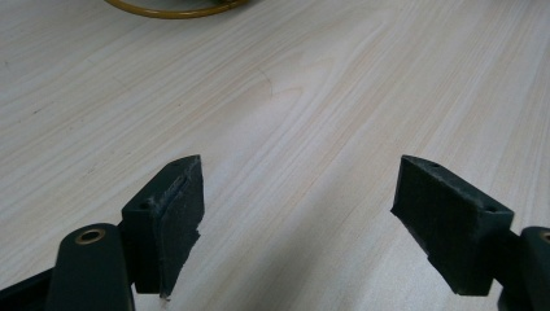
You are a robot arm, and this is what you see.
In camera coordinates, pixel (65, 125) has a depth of 6.7 inches.
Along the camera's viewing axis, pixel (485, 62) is 8.9 inches out.
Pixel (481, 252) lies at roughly 2.7 inches from the camera.
